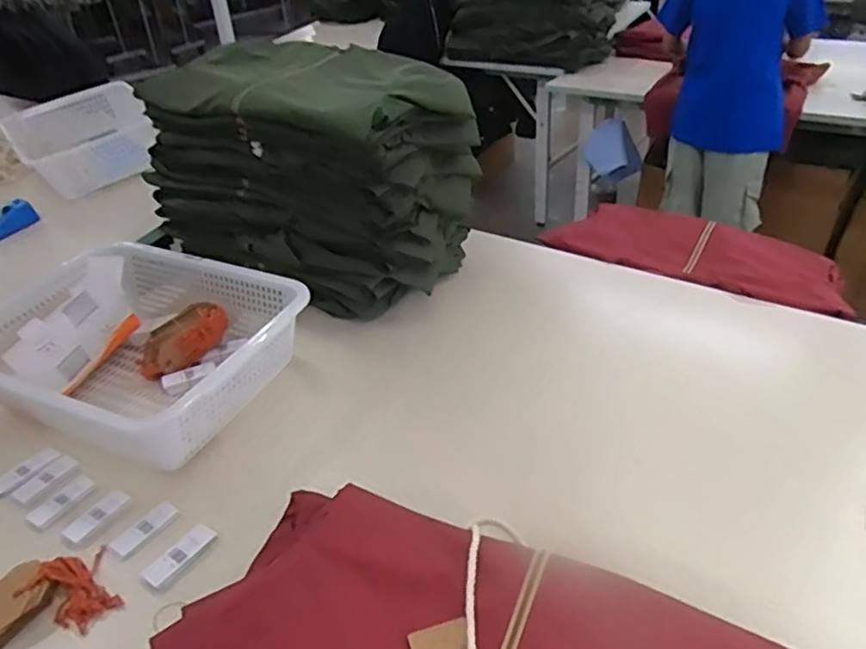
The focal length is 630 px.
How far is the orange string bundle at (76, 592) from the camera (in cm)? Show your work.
Edge pixels: (0, 627), (124, 602)
Physical size ≈ 14.4 cm
Apparent size = √((124 − 0)² + (627 − 602)²) = 126 px
Depth = focal length × physical size / apparent size = 630 × 14.4 / 126 = 72.0 cm
